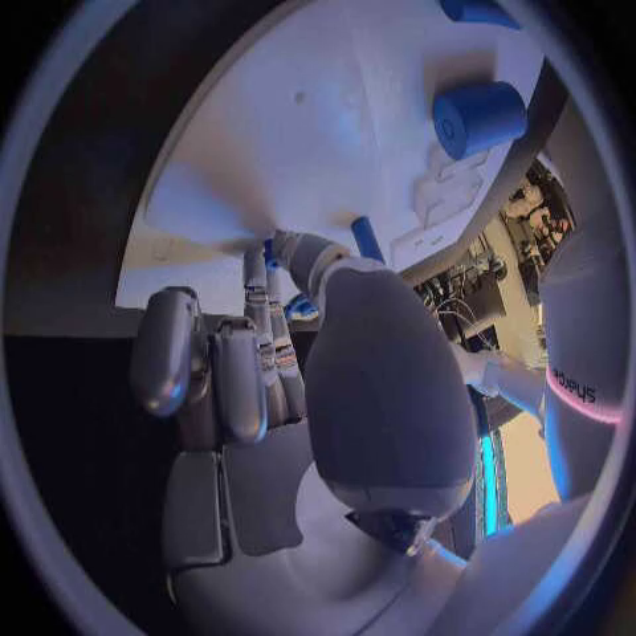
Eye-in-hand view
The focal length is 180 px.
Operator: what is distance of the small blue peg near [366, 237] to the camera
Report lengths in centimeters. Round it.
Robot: Looks like 13 centimeters.
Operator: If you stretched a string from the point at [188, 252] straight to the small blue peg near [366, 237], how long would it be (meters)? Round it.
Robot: 0.14 meters or so.
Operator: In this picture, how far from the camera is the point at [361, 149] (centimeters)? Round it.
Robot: Roughly 8 centimeters.
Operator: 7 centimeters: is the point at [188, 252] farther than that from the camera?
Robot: Yes.
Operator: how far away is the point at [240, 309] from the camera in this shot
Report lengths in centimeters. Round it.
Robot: Close to 24 centimeters.
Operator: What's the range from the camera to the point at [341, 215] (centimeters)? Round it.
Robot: It's about 14 centimeters away.
